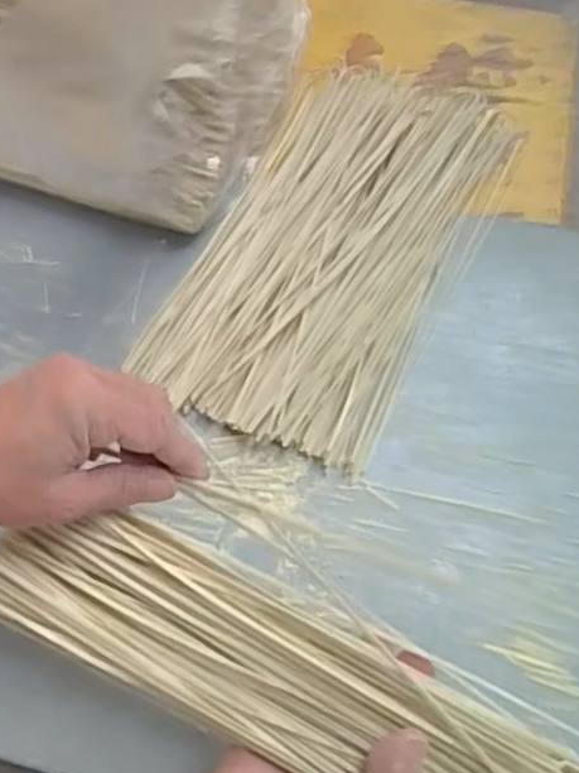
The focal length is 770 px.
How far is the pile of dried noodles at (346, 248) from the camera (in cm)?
52.1
